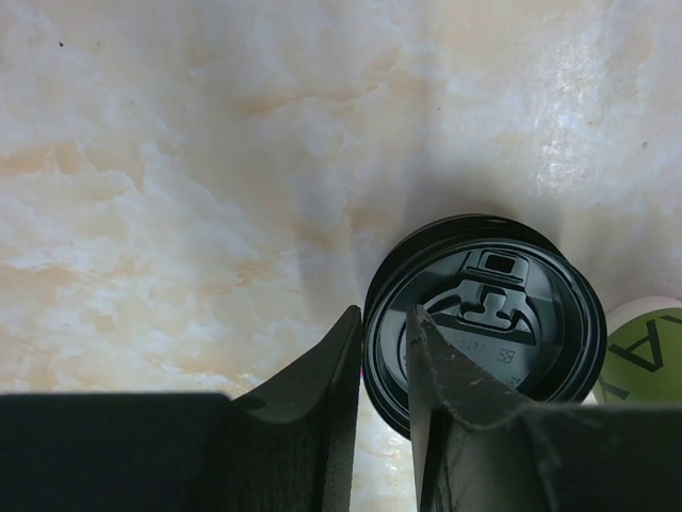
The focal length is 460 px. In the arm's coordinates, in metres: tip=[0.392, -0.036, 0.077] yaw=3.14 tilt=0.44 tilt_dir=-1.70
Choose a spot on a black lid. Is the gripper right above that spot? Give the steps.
Black lid: pixel (509, 301)
Spot straight below the gripper: (381, 291)
Offset right in the picture ~ 0.048 m
Offset up in the picture ~ -0.007 m
Picture right, in the arm's axes = (cos(yaw), sin(yaw)) = (cos(3.14), sin(3.14)) = (-1.000, 0.002)
Picture up, in the arm's axes = (-sin(yaw), cos(yaw)) = (-0.002, -1.000)
Move = offset right * picture right + offset up * picture up = 0.048 * (-1.000, 0.002) + (-0.007) * (-0.002, -1.000) = (-0.048, 0.007) m
New position = tip + move = (0.392, -0.036) + (-0.048, 0.007) = (0.344, -0.029) m
Distance to move = sqrt((-0.048)**2 + 0.007**2) = 0.049 m
Lined up (within 0.02 m)? 0.049 >= 0.02, so no
